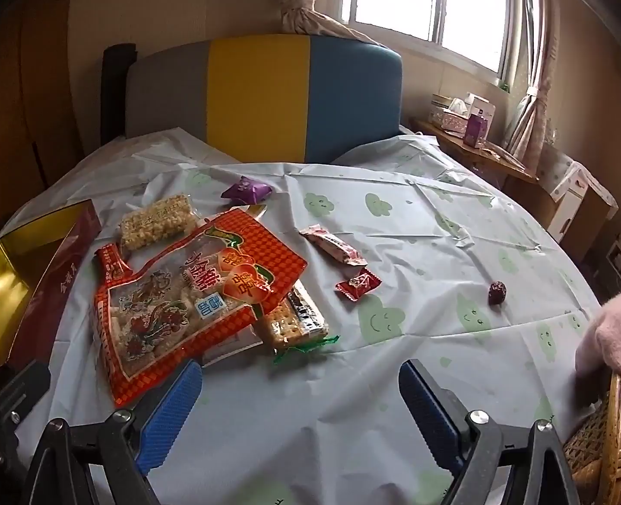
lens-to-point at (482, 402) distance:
170 millimeters
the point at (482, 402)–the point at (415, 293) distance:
135 millimeters
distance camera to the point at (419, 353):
209 millimeters
